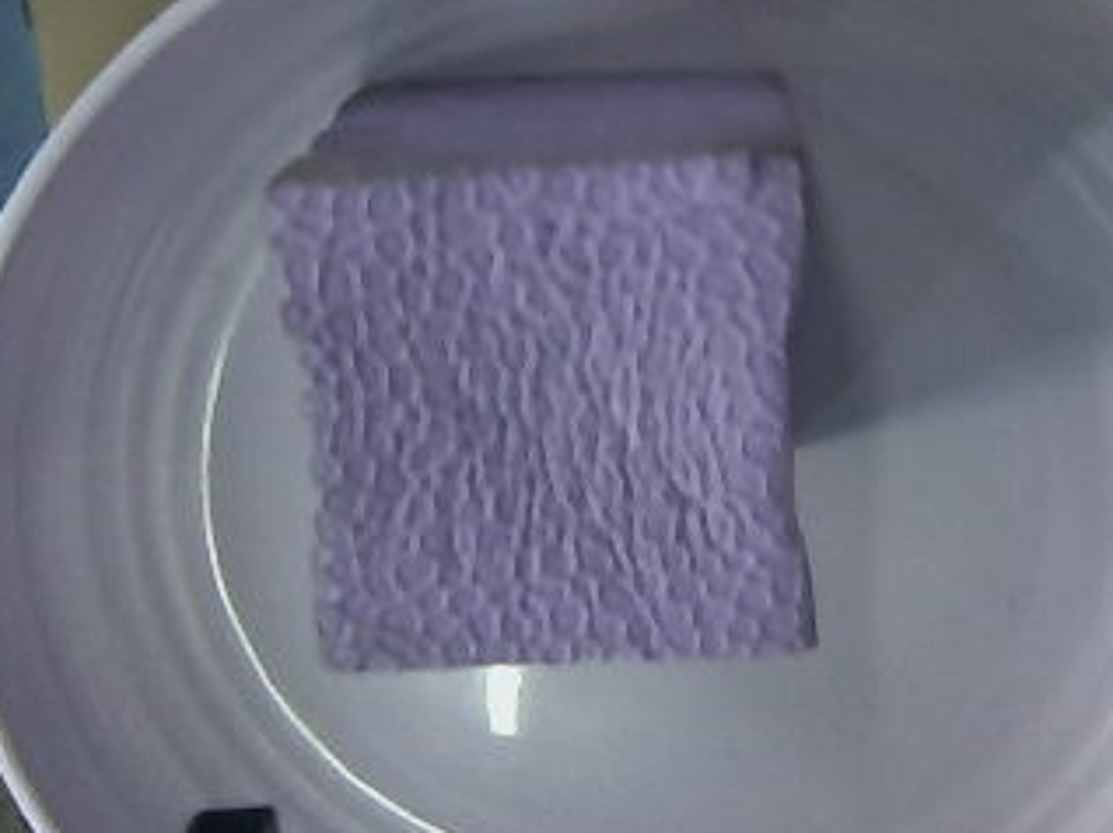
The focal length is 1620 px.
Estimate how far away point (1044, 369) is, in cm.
23.6
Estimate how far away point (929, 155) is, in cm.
22.6
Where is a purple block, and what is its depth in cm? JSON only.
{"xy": [561, 418], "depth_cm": 18.0}
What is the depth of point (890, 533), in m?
0.25
